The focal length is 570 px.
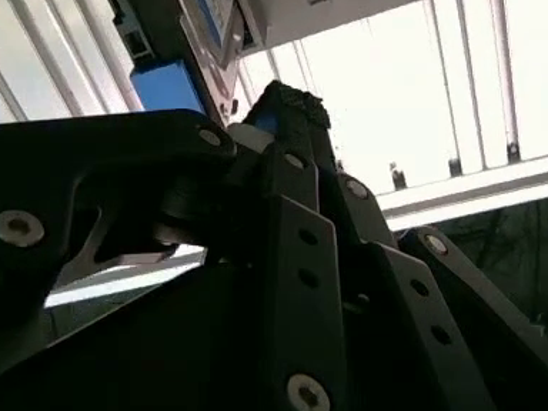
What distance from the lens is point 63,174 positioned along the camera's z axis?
0.275ft

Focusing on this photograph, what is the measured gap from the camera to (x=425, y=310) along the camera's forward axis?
91 millimetres

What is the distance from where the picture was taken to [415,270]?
103 mm

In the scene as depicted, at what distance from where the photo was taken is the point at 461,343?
0.088 meters

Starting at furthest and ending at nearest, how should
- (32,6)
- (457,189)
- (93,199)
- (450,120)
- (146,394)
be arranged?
(457,189) → (450,120) → (32,6) → (93,199) → (146,394)

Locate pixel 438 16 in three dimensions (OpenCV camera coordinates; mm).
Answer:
(101, -115, 339)

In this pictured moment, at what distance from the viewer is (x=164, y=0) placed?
0.595 ft

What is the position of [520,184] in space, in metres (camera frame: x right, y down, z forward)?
(0.177, -0.015, 0.412)

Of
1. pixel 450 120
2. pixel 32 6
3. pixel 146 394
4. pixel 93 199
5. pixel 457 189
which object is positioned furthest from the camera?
pixel 457 189

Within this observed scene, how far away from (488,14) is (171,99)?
0.232 metres

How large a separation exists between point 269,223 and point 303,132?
56mm

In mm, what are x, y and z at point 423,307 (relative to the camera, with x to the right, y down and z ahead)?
(23, 16, 92)

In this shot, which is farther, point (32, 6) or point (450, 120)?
point (450, 120)

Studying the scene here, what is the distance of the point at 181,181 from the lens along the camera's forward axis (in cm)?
10.7

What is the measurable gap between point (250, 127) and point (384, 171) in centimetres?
28.4

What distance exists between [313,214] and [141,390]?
0.046 metres

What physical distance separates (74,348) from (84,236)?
0.105 ft

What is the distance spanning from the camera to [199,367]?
7.2cm

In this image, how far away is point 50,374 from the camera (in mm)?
63

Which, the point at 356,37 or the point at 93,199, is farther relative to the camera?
the point at 356,37

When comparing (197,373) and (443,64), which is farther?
(443,64)

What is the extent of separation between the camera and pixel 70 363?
6.5 centimetres

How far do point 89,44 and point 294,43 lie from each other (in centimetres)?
13.2
